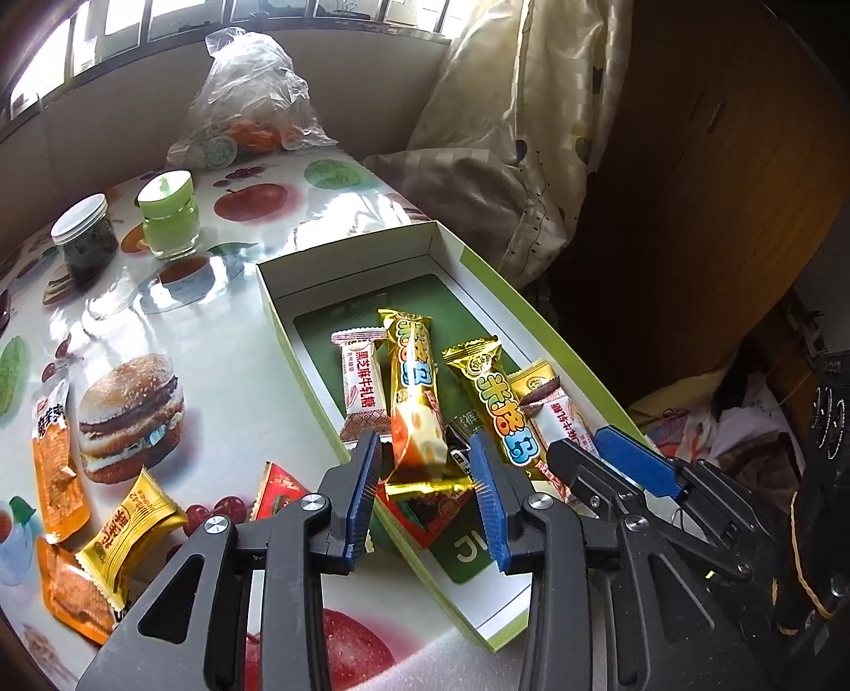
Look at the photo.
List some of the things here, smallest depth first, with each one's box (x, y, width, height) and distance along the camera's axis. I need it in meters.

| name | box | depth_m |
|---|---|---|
| red snack packet | [376, 481, 96, 68] | 0.138 |
| red snack packet | [250, 461, 59, 59] | 0.138 |
| white candy wrapper | [330, 327, 60, 117] | 0.161 |
| green glass jar | [138, 171, 62, 88] | 0.179 |
| yellow candy wrapper | [508, 359, 48, 42] | 0.199 |
| green cardboard box | [259, 222, 384, 429] | 0.218 |
| orange snack packet | [227, 119, 55, 35] | 0.312 |

